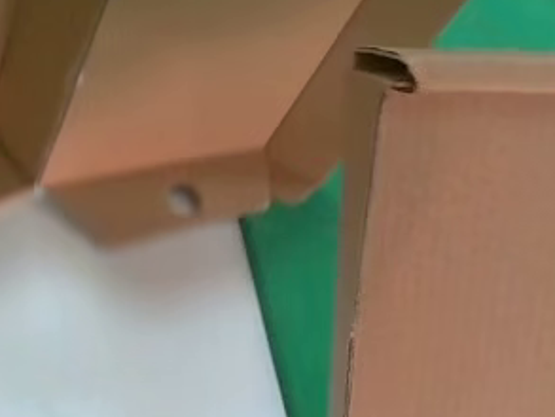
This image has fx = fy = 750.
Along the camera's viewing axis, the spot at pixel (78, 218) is 44 centimeters out.
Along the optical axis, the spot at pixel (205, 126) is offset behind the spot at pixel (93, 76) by 10 centimeters.
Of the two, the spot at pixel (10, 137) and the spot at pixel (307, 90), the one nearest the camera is the spot at pixel (10, 137).
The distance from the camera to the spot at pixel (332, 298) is 50 centimeters.
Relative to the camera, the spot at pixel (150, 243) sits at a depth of 46 centimeters.
